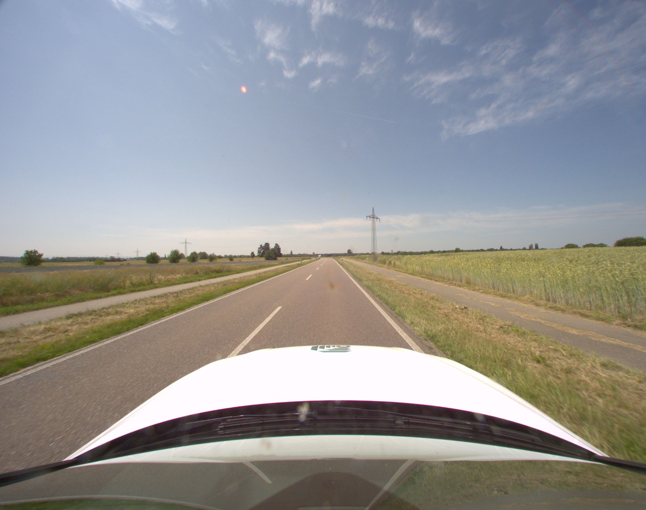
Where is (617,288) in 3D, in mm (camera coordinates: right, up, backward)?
(8636, -1019, -7193)

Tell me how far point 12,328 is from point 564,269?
57.5ft

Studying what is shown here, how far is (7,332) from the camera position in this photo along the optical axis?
5.83 m

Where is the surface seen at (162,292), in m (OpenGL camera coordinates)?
(-8.85, -2.06, -12.98)

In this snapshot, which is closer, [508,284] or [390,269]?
[508,284]

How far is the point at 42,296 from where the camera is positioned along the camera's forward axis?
33.5ft

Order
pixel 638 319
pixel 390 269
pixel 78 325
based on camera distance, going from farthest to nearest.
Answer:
pixel 390 269, pixel 78 325, pixel 638 319

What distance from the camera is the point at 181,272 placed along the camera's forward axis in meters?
21.3

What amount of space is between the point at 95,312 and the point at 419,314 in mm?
9936

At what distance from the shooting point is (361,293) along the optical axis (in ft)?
31.7

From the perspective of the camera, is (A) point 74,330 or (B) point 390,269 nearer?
(A) point 74,330

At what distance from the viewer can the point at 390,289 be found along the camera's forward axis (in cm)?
1006

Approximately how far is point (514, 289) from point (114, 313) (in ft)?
52.3

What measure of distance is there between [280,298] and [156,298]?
625cm

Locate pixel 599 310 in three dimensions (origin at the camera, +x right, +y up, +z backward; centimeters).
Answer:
(804, -167, -716)

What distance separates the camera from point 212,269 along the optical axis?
84.0 feet

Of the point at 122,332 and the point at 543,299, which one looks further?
the point at 543,299

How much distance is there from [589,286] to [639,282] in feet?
3.67

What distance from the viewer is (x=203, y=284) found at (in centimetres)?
1678

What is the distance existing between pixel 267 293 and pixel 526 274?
11605 millimetres

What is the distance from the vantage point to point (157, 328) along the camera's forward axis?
548 centimetres

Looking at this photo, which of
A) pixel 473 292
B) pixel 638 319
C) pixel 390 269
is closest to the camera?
pixel 638 319

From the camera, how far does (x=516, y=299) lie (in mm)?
9162
